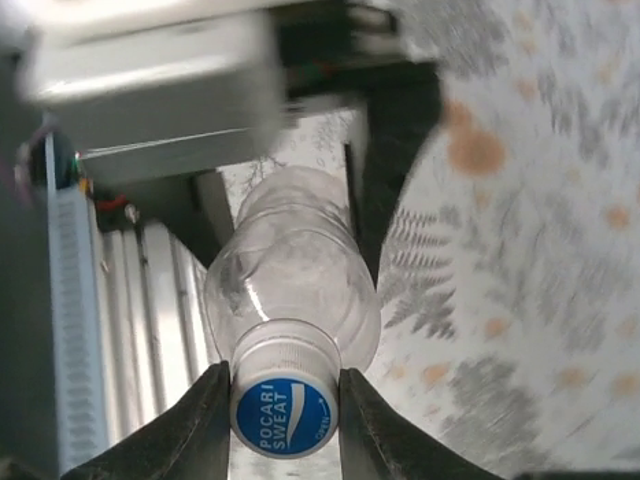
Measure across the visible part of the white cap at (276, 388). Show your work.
Actual size ≈ 2.6 cm
Edge pixels: (232, 386), (337, 391)
Apparent size = sqrt((337 - 232)^2 + (391 - 386)^2) = 105 px
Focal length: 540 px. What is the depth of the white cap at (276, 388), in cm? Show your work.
Depth = focal length * actual size / apparent size = 540 * 2.6 / 105 = 13.4 cm
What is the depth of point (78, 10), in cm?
8.7
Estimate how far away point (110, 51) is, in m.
0.09
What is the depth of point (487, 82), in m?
0.48
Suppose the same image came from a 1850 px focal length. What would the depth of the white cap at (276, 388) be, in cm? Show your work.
Depth = focal length * actual size / apparent size = 1850 * 2.6 / 105 = 45.8 cm
